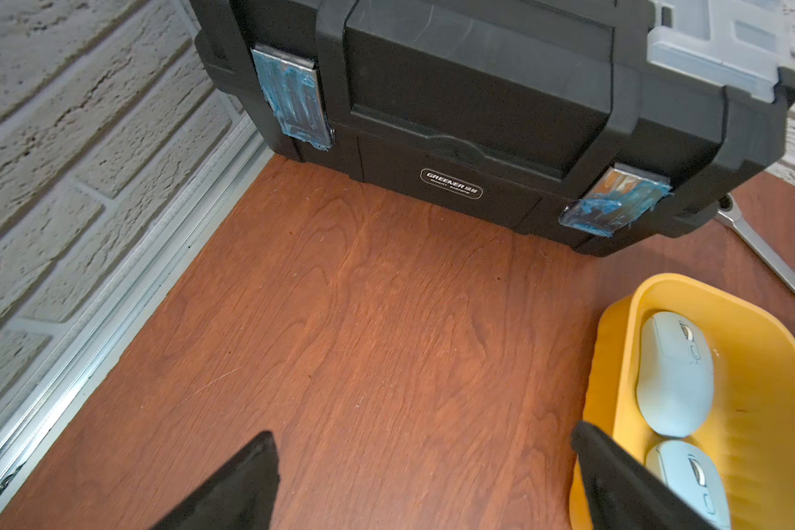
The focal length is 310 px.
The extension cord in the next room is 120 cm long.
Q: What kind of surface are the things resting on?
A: A reddish-brown wood-grain surface
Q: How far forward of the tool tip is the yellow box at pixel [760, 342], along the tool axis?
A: It's 160 mm.
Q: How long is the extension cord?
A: The extension cord is 120 cm long.
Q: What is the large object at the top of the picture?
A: A black toolbox
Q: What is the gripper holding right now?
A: The gripper isn't holding anything.
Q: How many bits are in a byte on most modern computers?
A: Eight
